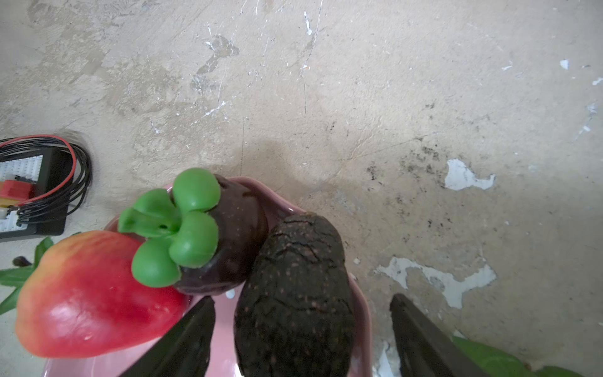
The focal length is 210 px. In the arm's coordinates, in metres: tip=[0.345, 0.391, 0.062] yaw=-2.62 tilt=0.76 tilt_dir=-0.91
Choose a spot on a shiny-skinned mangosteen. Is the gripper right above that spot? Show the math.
Shiny-skinned mangosteen: pixel (234, 234)
Spot straight below the gripper: (301, 308)
Offset right in the picture: about -0.028 m
Offset up in the picture: about 0.029 m
Picture right, in the arm's axes = (cos(yaw), sin(yaw)) = (cos(-2.62), sin(-2.62)) = (-0.867, -0.498)
Picture up, in the arm's axes = (-sin(yaw), cos(yaw)) = (0.498, -0.867)
Move = offset right * picture right + offset up * picture up = -0.028 * (-0.867, -0.498) + 0.029 * (0.498, -0.867) = (0.039, -0.011) m
Goal = tip + move = (0.345, 0.391) + (0.039, -0.011) = (0.384, 0.380) m
Length of the move = sqrt(0.039^2 + (-0.011)^2) = 0.041 m
Lined up (within 0.02 m)? 0.041 >= 0.02, so no
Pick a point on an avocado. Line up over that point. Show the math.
Avocado: pixel (295, 294)
Spot straight below the gripper: (301, 308)
Offset right in the picture: about 0.001 m
Offset up in the picture: about 0.008 m
Picture right, in the arm's axes = (cos(yaw), sin(yaw)) = (cos(-2.62), sin(-2.62)) = (-0.867, -0.498)
Picture up, in the arm's axes = (-sin(yaw), cos(yaw)) = (0.498, -0.867)
Move = offset right * picture right + offset up * picture up = 0.001 * (-0.867, -0.498) + 0.008 * (0.498, -0.867) = (0.003, -0.007) m
Goal = tip + move = (0.345, 0.391) + (0.003, -0.007) = (0.348, 0.384) m
Length of the move = sqrt(0.003^2 + (-0.007)^2) = 0.008 m
Already lined up (within 0.02 m)? 0.008 < 0.02, so yes
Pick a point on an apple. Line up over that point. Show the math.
Apple: pixel (88, 297)
Spot straight below the gripper: (301, 308)
Offset right in the picture: about -0.101 m
Offset up in the picture: about 0.003 m
Picture right, in the arm's axes = (cos(yaw), sin(yaw)) = (cos(-2.62), sin(-2.62)) = (-0.867, -0.498)
Picture up, in the arm's axes = (-sin(yaw), cos(yaw)) = (0.498, -0.867)
Move = offset right * picture right + offset up * picture up = -0.101 * (-0.867, -0.498) + 0.003 * (0.498, -0.867) = (0.089, 0.048) m
Goal = tip + move = (0.345, 0.391) + (0.089, 0.048) = (0.434, 0.439) m
Length of the move = sqrt(0.089^2 + 0.048^2) = 0.101 m
Already lined up (within 0.02 m)? 0.101 >= 0.02, so no
